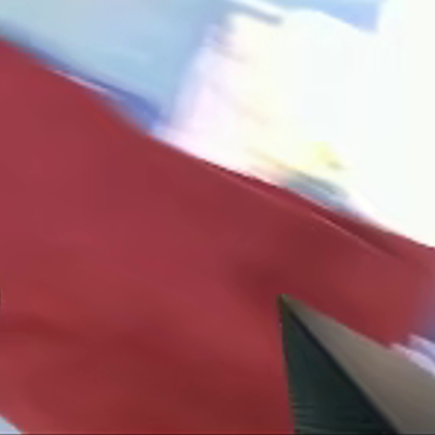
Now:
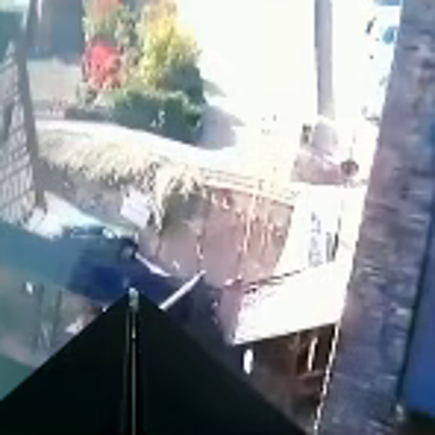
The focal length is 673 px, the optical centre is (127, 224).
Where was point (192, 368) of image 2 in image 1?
on the gripper
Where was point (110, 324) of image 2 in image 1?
on the gripper
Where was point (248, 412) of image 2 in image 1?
on the gripper
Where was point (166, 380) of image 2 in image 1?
on the gripper
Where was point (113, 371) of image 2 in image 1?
on the gripper
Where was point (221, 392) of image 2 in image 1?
on the gripper
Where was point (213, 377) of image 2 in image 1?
on the gripper
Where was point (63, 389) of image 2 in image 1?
on the gripper
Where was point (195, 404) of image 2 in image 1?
on the gripper
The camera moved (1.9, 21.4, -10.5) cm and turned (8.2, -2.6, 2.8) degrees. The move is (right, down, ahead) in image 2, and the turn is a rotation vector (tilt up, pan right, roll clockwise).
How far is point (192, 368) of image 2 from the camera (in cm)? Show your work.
Same point in image 1: it moves with the camera, so can't triangulate
Depth by eye ≈ 14.8 cm
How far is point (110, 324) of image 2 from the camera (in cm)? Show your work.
Same point in image 1: it moves with the camera, so can't triangulate
Depth by eye ≈ 17.4 cm
